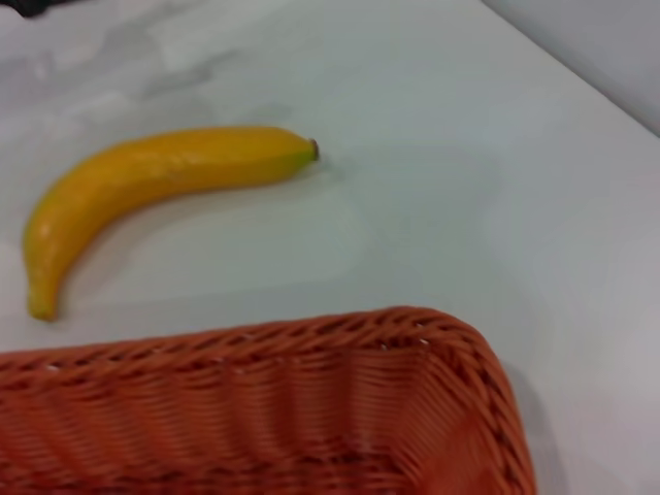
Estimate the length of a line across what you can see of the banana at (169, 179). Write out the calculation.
Real span ≈ 15.3 cm
Edges: (26, 265), (260, 126)
Span in the image = √((260 − 26)² + (265 − 126)²) = 272 px
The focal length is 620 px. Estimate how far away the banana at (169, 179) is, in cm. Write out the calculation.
Depth = focal length × real span ÷ span in the image = 620 × 15.3 ÷ 272 = 34.9 cm
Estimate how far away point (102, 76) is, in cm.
46.0
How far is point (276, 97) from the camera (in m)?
0.43
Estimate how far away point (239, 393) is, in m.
0.27
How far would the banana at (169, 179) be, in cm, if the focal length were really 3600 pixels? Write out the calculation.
Depth = focal length × real span ÷ span in the image = 3600 × 15.3 ÷ 272 = 202.5 cm
